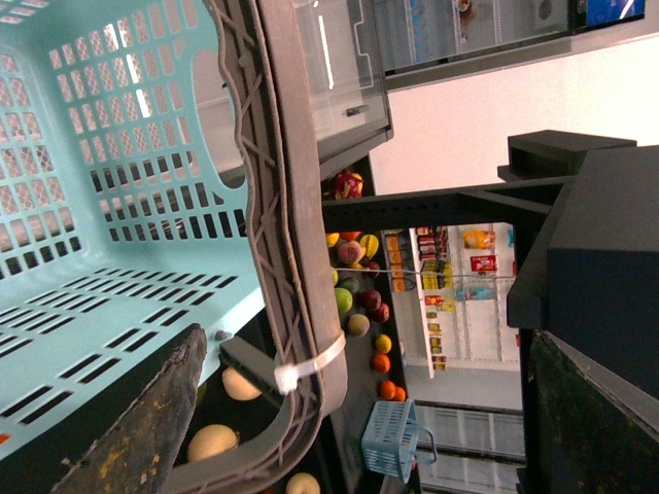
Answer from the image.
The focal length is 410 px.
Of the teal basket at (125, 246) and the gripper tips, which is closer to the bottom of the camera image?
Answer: The gripper tips.
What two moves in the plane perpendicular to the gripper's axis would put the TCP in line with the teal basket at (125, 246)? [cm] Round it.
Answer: 20 centimeters to the left, 12 centimeters down.
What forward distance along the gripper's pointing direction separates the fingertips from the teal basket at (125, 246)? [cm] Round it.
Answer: 26 centimeters.
